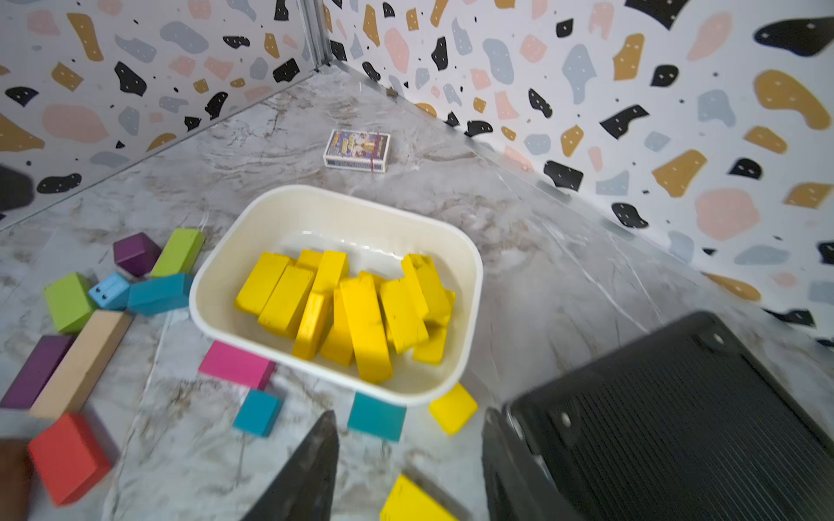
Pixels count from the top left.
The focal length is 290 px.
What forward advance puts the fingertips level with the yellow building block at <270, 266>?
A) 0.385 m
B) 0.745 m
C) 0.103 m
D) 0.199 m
D
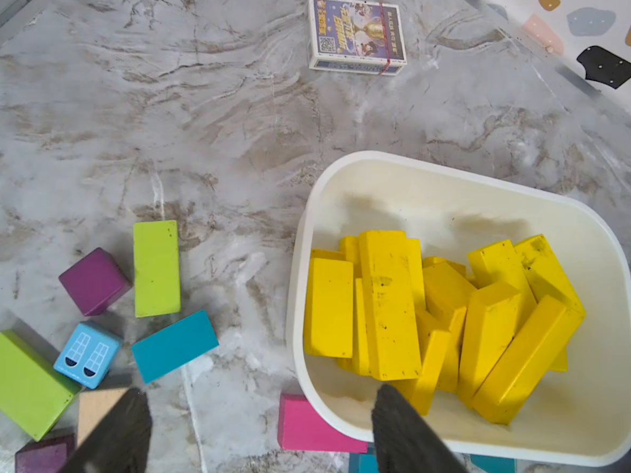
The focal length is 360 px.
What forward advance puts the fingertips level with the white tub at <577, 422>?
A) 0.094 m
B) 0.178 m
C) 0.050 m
A
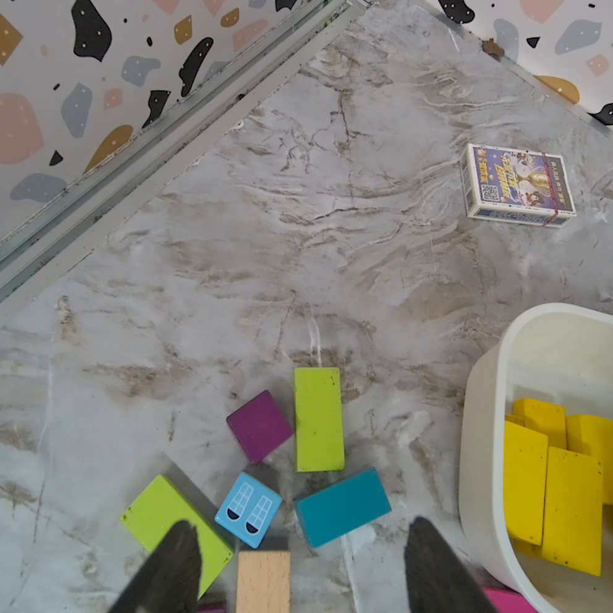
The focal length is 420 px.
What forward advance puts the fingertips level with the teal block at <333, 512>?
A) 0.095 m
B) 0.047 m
A
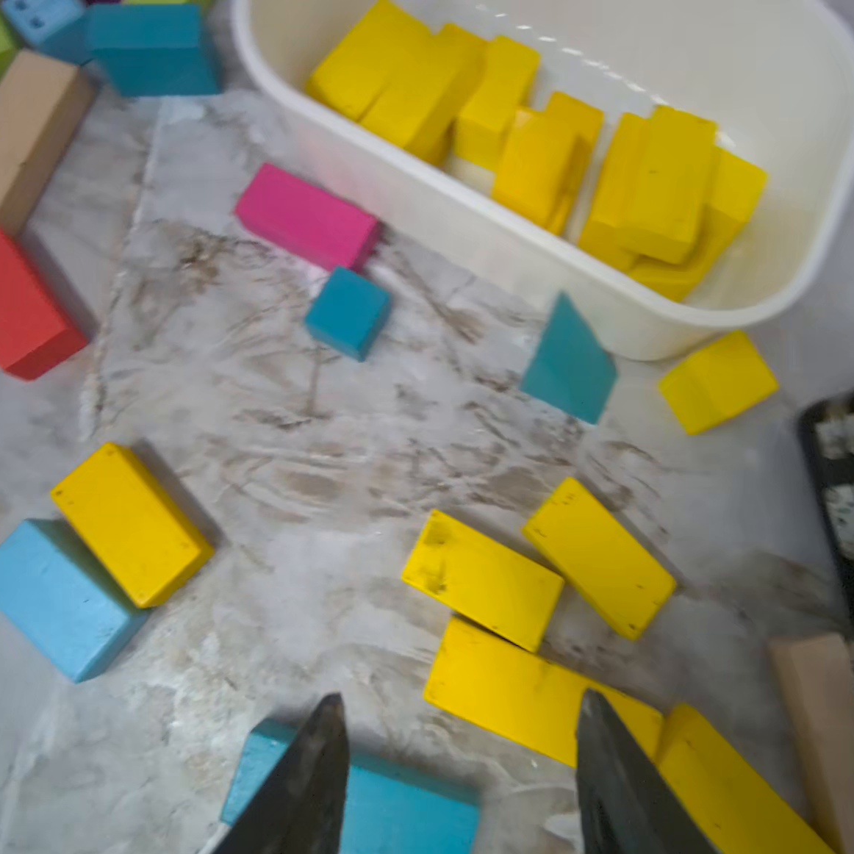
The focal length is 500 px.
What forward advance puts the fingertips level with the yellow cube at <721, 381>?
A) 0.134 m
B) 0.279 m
A
